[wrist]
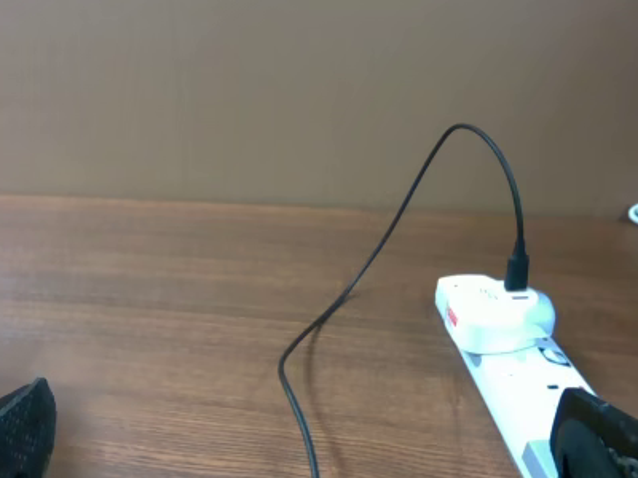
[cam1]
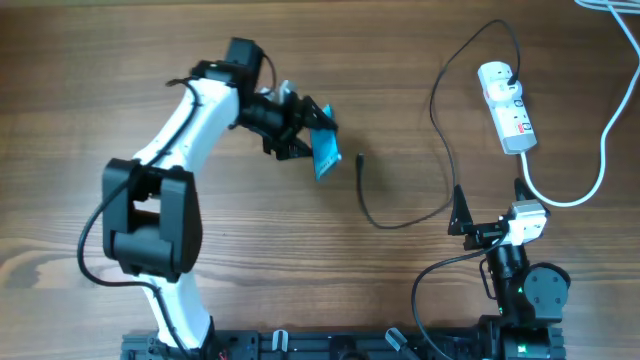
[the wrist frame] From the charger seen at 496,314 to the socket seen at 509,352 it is 1 in.
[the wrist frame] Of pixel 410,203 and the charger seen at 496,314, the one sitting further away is pixel 410,203.
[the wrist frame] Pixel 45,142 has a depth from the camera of 25 in.
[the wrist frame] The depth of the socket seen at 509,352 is 14 in.
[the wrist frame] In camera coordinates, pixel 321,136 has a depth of 24 in.
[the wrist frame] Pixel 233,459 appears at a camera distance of 12 in.
